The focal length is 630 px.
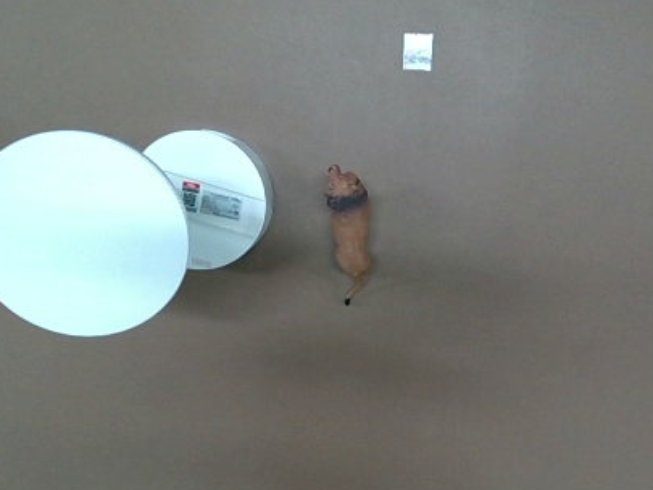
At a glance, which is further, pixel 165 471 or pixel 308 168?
pixel 165 471

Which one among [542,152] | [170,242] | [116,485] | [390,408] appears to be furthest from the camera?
[116,485]

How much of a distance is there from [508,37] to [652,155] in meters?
0.161

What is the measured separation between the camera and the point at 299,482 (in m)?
0.611

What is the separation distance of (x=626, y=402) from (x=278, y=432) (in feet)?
1.103

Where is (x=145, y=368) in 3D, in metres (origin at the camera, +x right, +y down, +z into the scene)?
(-0.171, 0.119, 0.603)

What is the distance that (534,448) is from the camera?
1.911ft

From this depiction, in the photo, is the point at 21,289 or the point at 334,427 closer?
the point at 21,289

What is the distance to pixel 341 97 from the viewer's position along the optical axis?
1.779ft

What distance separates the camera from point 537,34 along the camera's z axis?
1.699ft

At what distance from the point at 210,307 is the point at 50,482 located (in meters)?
0.255

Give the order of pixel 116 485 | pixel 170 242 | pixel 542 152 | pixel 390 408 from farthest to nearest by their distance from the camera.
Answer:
pixel 116 485, pixel 390 408, pixel 542 152, pixel 170 242

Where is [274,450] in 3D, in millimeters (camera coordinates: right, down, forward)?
(-50, 202, 607)

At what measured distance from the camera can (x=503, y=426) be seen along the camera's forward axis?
1.907ft

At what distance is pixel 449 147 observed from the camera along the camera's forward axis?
541 millimetres

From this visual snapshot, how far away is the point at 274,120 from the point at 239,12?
0.091m

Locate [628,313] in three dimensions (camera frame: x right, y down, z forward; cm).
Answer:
(27.7, 6.3, 55.1)

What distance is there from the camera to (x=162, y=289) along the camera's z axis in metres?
0.363

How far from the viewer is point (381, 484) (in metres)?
0.603

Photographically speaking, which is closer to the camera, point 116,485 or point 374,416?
point 374,416

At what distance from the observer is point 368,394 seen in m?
0.587

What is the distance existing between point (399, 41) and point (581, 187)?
0.660 feet

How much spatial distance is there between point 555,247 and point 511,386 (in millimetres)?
137
